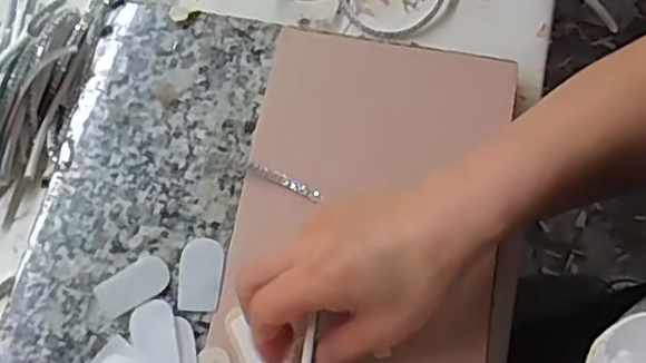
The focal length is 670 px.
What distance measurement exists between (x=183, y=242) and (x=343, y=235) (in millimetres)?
129

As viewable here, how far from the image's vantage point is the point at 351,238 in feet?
1.03

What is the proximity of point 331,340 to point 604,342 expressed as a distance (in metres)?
0.13

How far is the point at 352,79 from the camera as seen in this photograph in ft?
1.46

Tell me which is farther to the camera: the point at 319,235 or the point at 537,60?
the point at 537,60

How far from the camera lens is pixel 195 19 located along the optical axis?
45.6 centimetres

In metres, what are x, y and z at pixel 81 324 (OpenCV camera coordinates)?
(-0.140, 0.083, 0.389)

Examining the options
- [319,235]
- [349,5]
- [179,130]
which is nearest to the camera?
[319,235]

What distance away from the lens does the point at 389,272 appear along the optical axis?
0.31 meters

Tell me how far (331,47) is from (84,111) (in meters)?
0.17

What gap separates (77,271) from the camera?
0.40 metres

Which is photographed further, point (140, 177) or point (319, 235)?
point (140, 177)

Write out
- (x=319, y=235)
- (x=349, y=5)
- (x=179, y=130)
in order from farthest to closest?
(x=349, y=5)
(x=179, y=130)
(x=319, y=235)

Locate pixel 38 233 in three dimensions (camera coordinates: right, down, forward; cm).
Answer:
(-17.3, 3.2, 40.8)

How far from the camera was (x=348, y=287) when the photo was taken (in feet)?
1.02

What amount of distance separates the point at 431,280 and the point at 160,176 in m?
0.19

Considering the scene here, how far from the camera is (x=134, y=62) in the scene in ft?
1.46

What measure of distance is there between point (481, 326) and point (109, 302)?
0.22m

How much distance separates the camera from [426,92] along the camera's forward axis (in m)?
0.45

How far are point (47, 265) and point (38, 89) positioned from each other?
11.7 cm

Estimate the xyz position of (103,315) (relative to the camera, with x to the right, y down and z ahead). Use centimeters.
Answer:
(-12.8, 7.8, 39.0)

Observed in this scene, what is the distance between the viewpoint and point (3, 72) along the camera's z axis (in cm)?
41.9

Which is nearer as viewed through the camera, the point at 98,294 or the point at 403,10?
the point at 98,294
